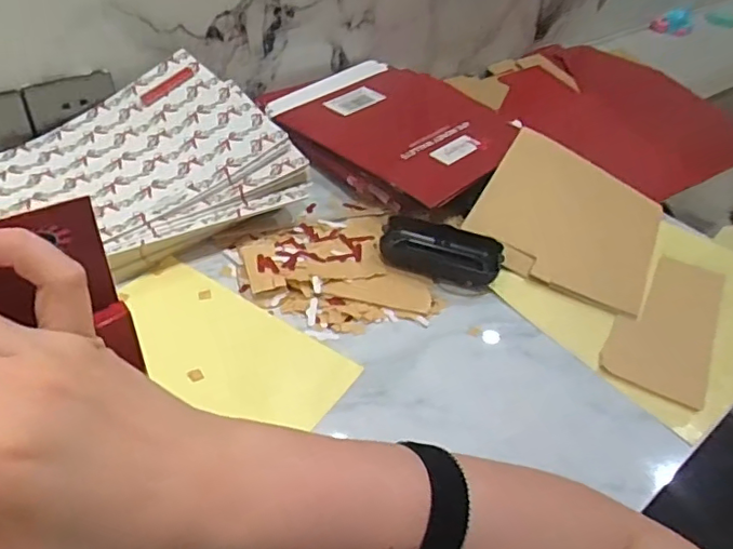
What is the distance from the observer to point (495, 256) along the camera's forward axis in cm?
55.6

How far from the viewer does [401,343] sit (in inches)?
19.78

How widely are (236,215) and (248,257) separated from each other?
3.9 centimetres

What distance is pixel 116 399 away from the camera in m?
0.213

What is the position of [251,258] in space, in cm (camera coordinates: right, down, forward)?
(-10.3, -1.4, 54.6)

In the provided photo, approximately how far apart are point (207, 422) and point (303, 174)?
1.223 feet

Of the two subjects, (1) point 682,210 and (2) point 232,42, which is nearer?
(2) point 232,42

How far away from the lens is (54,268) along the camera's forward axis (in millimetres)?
214

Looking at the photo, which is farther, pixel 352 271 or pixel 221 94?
pixel 221 94

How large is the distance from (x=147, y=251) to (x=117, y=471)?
362 mm

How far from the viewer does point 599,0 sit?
3.658 feet

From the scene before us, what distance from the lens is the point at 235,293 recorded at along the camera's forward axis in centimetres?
52.5

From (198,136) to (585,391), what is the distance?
0.419 metres

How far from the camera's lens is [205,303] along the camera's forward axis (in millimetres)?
522

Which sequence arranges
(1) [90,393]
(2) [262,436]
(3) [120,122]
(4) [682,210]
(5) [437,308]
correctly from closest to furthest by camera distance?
(1) [90,393]
(2) [262,436]
(5) [437,308]
(3) [120,122]
(4) [682,210]

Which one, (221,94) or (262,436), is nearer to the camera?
(262,436)

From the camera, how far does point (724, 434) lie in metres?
0.567

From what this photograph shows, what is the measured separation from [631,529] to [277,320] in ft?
0.996

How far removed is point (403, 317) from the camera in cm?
52.2

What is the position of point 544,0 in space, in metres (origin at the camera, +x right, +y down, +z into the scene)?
(0.300, -0.462, 1.024)

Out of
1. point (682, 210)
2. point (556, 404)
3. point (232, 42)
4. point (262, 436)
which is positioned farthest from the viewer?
point (682, 210)

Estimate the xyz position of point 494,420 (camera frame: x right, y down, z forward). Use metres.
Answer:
(0.098, 0.112, 0.466)

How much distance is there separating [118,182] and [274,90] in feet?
0.919
